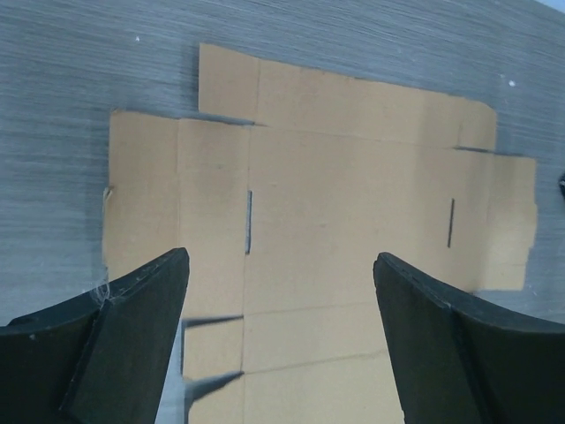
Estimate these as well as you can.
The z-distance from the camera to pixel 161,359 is 11.7 cm.
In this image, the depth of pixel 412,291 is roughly 10.4 cm.
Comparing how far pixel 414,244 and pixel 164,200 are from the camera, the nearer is pixel 164,200.
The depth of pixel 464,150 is 41.7 cm.
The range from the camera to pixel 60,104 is 26.1 cm.
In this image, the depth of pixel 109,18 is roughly 26.7 cm.
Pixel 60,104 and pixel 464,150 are 42.0 cm apart.
